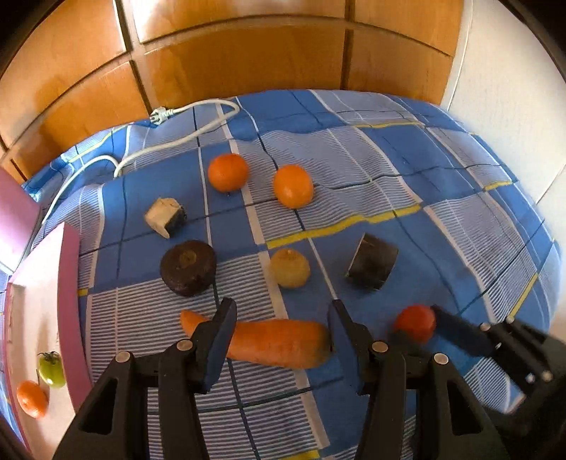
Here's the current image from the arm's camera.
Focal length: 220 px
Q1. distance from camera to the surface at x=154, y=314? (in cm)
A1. 14 cm or so.

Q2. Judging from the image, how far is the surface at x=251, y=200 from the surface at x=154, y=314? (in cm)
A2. They're about 13 cm apart.

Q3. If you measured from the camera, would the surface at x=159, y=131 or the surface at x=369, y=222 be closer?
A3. The surface at x=369, y=222 is nearer the lens.

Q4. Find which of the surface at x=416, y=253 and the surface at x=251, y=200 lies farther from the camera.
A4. The surface at x=251, y=200.

